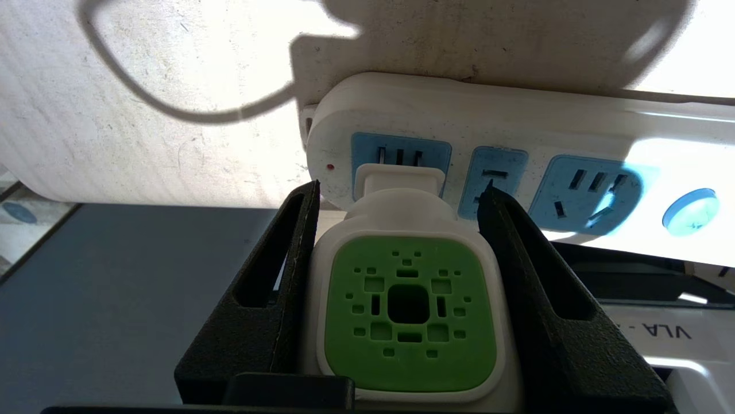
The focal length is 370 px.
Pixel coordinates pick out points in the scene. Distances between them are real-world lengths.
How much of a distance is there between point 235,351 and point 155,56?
14.6 centimetres

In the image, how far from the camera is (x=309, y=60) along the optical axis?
6.06 inches

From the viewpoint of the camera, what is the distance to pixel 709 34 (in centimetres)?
13.1

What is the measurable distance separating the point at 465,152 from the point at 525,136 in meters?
0.022

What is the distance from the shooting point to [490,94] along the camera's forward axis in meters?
0.143

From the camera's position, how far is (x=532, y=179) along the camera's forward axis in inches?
5.63

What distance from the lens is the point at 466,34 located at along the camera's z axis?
139 mm

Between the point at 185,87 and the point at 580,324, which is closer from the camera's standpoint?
the point at 580,324

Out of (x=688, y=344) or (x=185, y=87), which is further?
(x=688, y=344)

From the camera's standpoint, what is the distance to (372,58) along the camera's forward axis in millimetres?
150

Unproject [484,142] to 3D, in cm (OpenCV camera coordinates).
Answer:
(4.3, -2.6, 13.6)

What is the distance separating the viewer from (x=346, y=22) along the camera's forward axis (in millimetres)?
140

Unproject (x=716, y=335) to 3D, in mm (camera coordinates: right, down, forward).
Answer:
(277, 98, 293)

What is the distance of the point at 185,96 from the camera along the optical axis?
0.174 metres

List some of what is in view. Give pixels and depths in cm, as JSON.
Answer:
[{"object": "power strip", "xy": [516, 138], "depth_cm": 13.5}]

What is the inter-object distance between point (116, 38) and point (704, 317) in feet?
1.451

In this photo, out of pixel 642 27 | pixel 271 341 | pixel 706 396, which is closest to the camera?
pixel 271 341

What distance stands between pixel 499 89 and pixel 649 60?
0.056m
